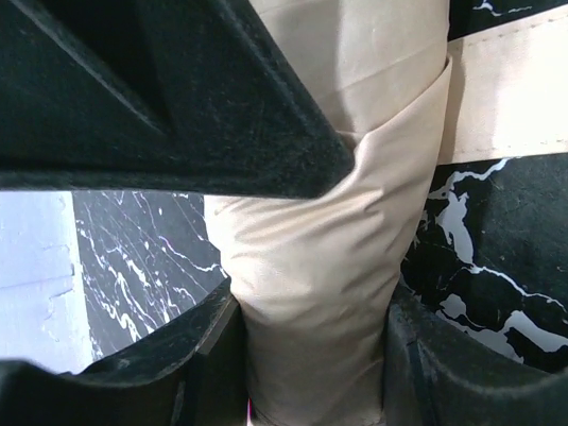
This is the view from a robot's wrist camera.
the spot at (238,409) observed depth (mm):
121
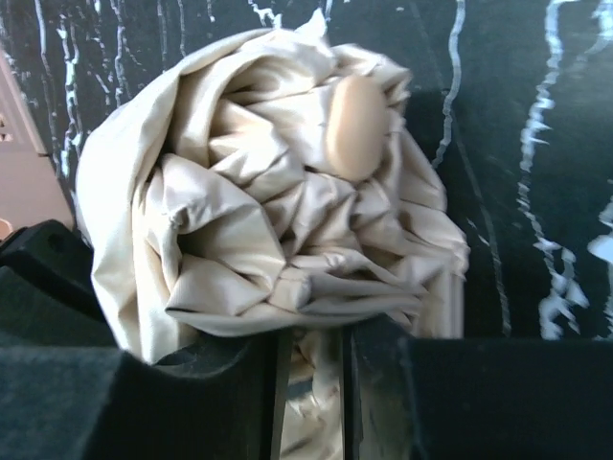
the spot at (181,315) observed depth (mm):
87
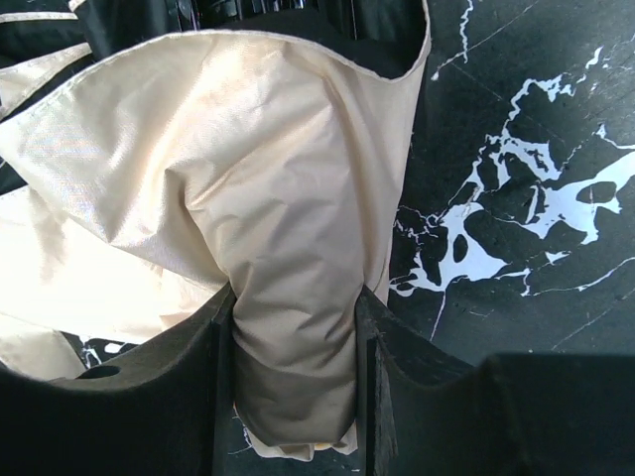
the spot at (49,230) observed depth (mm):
174
